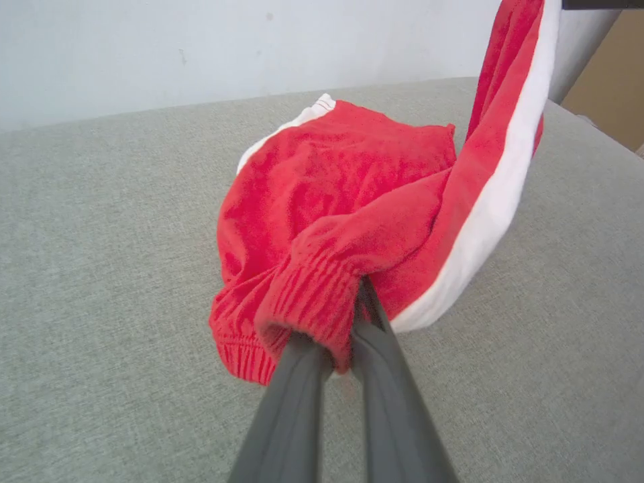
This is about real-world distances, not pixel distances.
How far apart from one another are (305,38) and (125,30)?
0.811ft

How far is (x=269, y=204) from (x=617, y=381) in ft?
0.917

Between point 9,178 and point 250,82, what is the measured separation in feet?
1.220

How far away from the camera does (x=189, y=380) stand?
17.3cm

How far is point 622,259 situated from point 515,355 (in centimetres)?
18.9

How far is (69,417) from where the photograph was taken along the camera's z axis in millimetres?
158

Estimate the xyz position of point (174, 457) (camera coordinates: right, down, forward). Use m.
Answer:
(-0.069, 0.100, 0.152)

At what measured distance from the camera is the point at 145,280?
208 mm

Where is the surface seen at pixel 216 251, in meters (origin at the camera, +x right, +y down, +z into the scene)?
(-0.071, 0.007, 0.229)

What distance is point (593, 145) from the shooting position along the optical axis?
443 mm

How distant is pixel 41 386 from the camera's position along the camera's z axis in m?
0.165

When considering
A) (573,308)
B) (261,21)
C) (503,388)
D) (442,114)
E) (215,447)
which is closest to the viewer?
(215,447)

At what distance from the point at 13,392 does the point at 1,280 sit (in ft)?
0.246

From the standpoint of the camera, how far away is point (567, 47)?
794 mm

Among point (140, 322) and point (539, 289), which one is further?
point (539, 289)

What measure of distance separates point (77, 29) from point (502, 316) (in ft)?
1.816

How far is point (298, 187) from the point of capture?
0.250 m

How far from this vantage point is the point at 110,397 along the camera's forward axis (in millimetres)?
165

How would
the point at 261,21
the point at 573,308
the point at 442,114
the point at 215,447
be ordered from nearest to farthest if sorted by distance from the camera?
the point at 215,447, the point at 573,308, the point at 442,114, the point at 261,21

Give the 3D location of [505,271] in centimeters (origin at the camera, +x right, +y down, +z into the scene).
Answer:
(14.5, 2.4, 24.8)

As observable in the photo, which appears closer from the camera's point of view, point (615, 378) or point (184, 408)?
point (184, 408)

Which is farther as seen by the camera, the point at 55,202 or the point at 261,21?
the point at 261,21

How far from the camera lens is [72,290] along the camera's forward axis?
0.200 metres
